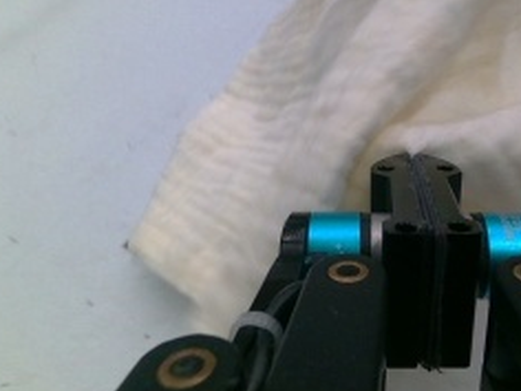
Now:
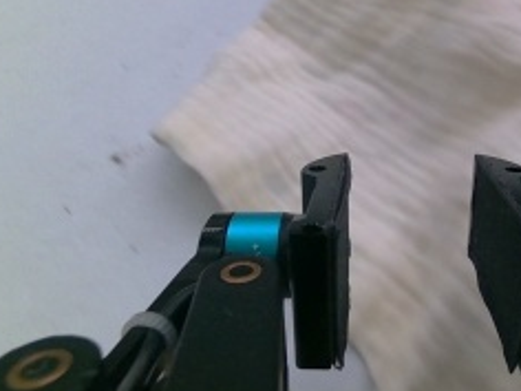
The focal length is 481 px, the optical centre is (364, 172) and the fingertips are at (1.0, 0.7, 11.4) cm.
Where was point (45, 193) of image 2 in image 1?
[70, 288]
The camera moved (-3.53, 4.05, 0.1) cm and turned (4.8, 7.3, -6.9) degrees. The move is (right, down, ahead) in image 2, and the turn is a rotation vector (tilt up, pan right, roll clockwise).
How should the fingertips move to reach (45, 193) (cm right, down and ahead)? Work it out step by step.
Match in image 1: (70, 288)
Lens distortion: small
Corrected for the turn = (70, 288) rotated by (-4.8, -7.3, 6.9) degrees = (-46, 300)
Disparity in y = 300 - 193 = 107 px
Pixels from centre = 300 - 172 = 128 px
Depth = (focal length * move down - pixels from centre * move ahead) / disparity = (481 * 4.05 - 128 * 0.1) / 107 = (1948.05 - 12.8) / 107 = 1935.25 / 107 = 18.1 cm
Right of the camera ≈ -12.2 cm
Down from the camera ≈ 0.8 cm
From the fingertips = (right, down, depth) - fingertips = (-12.2, 0.8, 18.1) - (1.0, 0.7, 11.4) = (-13.2, 0.1, 6.7) cm
Between the fingers? no
